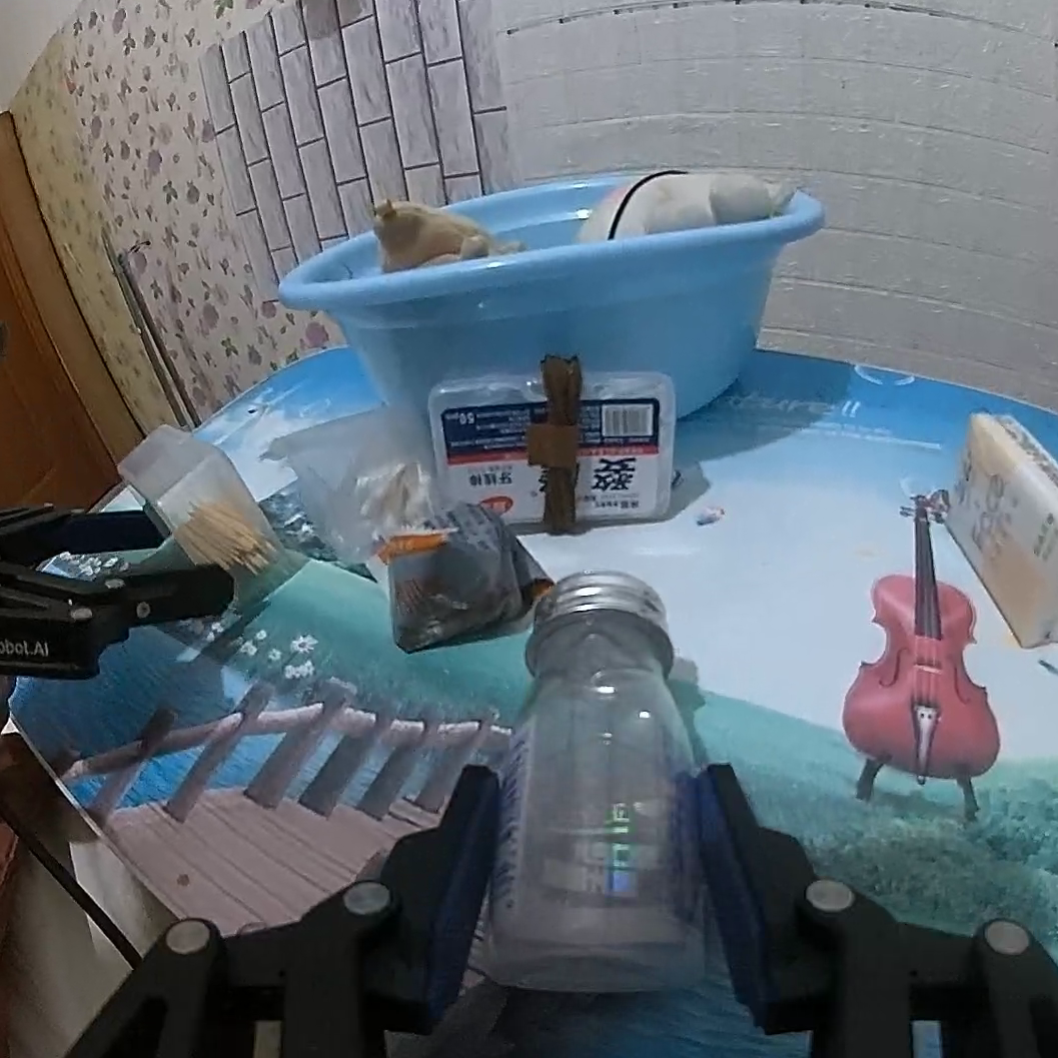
Q1. In the real world, how wide is the bottle at column 596, row 896, in inches?
A1. 1.4 inches.

Q2. How much distance separates the camera from the bottle at column 596, row 896, in inches?
A2. 3.7 inches.

